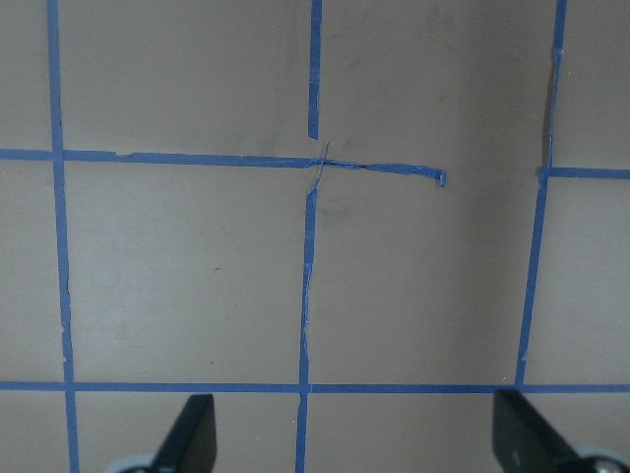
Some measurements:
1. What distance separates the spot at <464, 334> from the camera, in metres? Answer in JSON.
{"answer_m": 0.485}
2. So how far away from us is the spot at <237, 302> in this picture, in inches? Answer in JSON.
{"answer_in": 18.3}
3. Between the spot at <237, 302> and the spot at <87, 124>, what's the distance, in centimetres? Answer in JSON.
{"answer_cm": 22.1}
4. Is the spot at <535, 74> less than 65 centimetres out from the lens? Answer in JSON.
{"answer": true}
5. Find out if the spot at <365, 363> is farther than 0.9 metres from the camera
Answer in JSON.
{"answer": false}
